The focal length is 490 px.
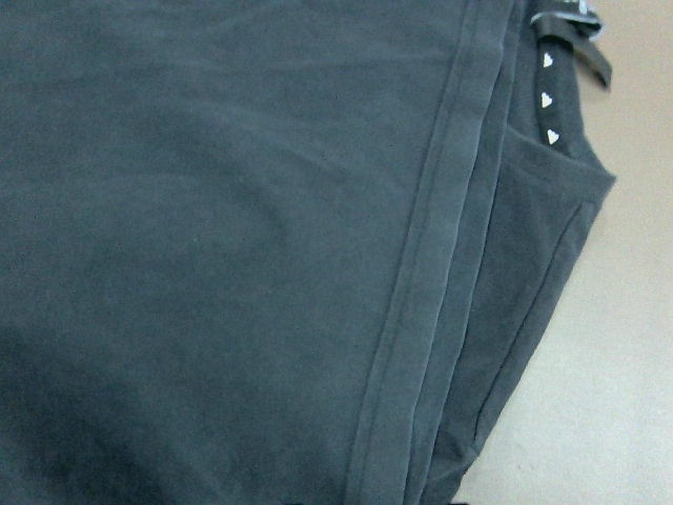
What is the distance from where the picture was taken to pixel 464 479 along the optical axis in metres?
0.20

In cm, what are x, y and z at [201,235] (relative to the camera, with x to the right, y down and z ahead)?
(-5.3, -0.6, 18.9)

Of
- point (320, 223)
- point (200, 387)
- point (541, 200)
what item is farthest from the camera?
point (541, 200)

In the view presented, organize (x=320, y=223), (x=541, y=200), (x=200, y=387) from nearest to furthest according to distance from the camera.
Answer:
(x=200, y=387) → (x=320, y=223) → (x=541, y=200)

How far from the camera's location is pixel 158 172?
7.70 inches

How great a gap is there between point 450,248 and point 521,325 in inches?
1.81

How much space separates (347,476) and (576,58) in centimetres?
22.9

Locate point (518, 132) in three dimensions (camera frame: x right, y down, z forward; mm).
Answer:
(86, -57, 231)

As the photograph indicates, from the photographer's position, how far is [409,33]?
0.23 meters

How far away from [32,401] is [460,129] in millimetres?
200

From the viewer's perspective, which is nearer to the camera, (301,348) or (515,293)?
(301,348)

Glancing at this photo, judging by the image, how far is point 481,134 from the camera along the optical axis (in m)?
0.22

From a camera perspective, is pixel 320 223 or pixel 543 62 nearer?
pixel 320 223

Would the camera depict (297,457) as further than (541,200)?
No

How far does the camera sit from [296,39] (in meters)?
0.22

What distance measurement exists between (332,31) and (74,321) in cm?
16.0

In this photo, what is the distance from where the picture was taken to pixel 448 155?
217 mm

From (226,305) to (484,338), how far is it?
10.9 cm

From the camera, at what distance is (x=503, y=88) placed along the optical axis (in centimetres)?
23.1

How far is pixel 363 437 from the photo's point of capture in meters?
0.18

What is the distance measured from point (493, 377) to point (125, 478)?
14.6 centimetres

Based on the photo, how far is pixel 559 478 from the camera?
20.9 centimetres

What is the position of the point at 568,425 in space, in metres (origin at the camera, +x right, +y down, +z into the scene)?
(0.102, 0.077, 0.214)
